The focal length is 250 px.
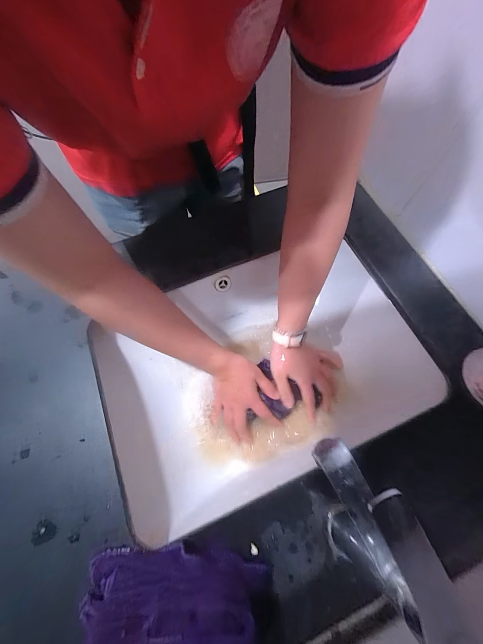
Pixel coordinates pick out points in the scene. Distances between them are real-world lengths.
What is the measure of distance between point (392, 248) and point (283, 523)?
1.373ft

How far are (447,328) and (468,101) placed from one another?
0.915 ft

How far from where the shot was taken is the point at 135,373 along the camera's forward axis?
417 mm

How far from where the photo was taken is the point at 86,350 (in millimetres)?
347

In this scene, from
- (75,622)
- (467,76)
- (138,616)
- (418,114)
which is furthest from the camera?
(418,114)

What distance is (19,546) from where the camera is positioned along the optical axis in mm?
268

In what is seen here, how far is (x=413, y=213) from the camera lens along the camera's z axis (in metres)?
0.389

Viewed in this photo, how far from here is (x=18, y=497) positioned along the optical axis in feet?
0.938

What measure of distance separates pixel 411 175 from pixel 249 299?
0.315 meters

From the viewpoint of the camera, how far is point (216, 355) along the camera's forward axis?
15.27 inches

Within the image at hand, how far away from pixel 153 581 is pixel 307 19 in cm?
48.8

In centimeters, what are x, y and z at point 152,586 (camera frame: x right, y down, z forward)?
(-8.5, 25.3, 23.8)

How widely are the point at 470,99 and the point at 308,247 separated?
0.808 ft

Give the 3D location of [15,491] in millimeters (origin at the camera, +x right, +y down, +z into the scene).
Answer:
(-263, 197, 289)

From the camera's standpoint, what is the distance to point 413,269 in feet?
1.294

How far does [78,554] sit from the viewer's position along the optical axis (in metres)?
0.267

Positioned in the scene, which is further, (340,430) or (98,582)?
(340,430)

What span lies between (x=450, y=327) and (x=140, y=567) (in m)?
0.483

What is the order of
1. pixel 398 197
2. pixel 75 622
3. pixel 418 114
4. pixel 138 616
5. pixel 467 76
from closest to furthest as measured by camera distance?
pixel 138 616 < pixel 75 622 < pixel 467 76 < pixel 418 114 < pixel 398 197

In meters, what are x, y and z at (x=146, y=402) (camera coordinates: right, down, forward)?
(-0.158, 0.134, 0.412)

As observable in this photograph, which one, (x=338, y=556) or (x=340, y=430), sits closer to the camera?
(x=338, y=556)

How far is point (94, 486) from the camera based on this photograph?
0.949 feet

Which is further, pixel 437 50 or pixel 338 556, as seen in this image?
pixel 437 50
